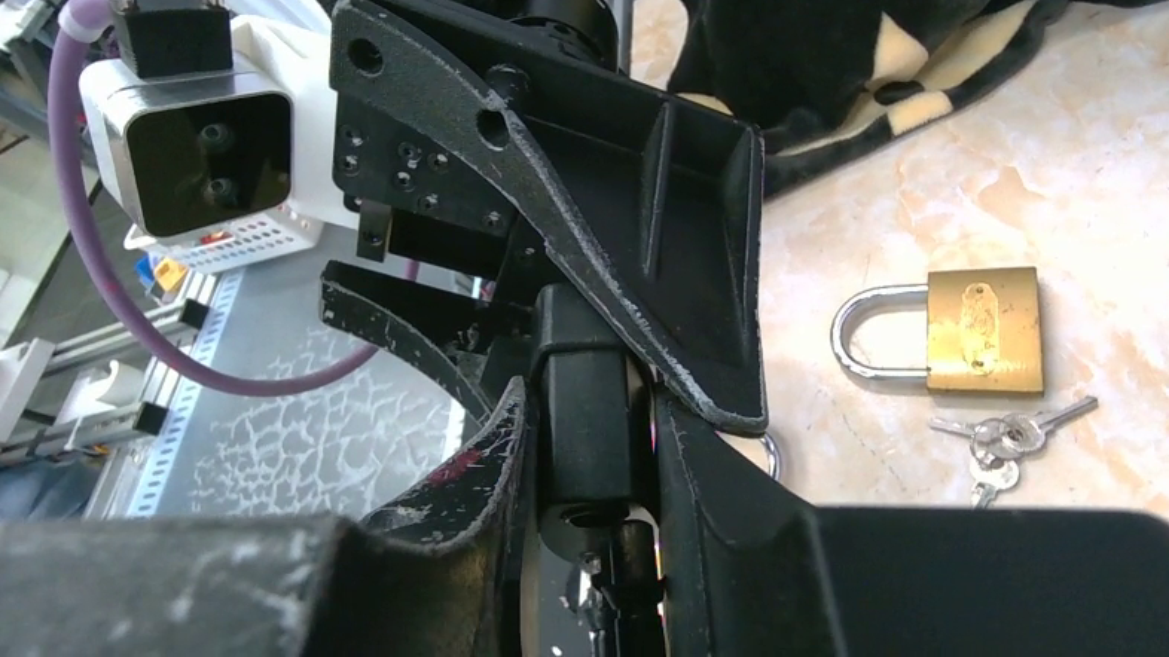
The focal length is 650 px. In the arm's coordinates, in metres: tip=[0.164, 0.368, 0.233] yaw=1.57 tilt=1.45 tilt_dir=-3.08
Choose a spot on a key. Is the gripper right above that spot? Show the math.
Key: at (995, 479)
Where the gripper would land: (613, 393)
Offset right in the picture ~ 0.090 m
Offset up in the picture ~ 0.027 m, ignoring height (the point only appears below the landing spot because of the viewpoint)
Picture right, in the arm's axes = (cos(yaw), sin(yaw)) = (cos(1.57), sin(1.57)) = (0.001, 1.000)
Picture up, in the arm's axes = (-sin(yaw), cos(yaw)) = (-1.000, 0.001)
Move = offset right * picture right + offset up * picture up = 0.090 * (0.001, 1.000) + 0.027 * (-1.000, 0.001) = (-0.027, 0.090) m
Goal = tip + move = (0.164, 0.368) + (-0.027, 0.090) = (0.137, 0.458) m
Distance to move = sqrt((-0.027)**2 + 0.090**2) = 0.094 m
Lined up (within 0.02 m)? 0.094 >= 0.02, so no
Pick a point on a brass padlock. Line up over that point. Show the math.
Brass padlock: at (979, 301)
Where the gripper would land: (613, 393)
Offset right in the picture ~ 0.105 m
Offset up in the picture ~ 0.111 m
Picture right, in the arm's axes = (cos(yaw), sin(yaw)) = (cos(1.57), sin(1.57)) = (0.001, 1.000)
Picture up, in the arm's axes = (-sin(yaw), cos(yaw)) = (-1.000, 0.001)
Move = offset right * picture right + offset up * picture up = 0.105 * (0.001, 1.000) + 0.111 * (-1.000, 0.001) = (-0.111, 0.105) m
Goal = tip + move = (0.164, 0.368) + (-0.111, 0.105) = (0.053, 0.473) m
Distance to move = sqrt((-0.111)**2 + 0.105**2) = 0.153 m
Lined up to begin with (within 0.02 m)? 0.153 >= 0.02, so no
